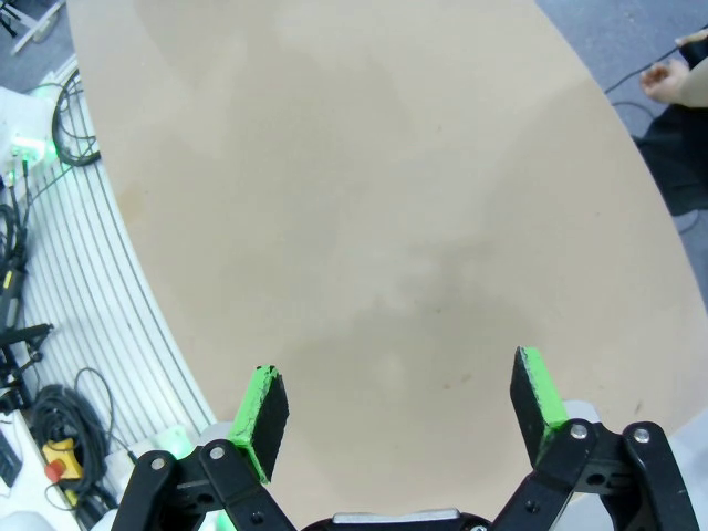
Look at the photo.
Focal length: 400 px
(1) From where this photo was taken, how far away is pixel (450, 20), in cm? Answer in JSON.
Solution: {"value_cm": 39.8}
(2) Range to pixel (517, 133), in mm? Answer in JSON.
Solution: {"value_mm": 392}
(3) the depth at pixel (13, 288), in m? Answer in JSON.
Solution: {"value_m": 0.630}
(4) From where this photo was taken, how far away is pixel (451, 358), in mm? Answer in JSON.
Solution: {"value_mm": 403}
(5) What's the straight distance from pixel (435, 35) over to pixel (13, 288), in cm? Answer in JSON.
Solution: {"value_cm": 90.9}
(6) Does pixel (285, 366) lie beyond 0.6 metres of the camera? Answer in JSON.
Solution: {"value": false}
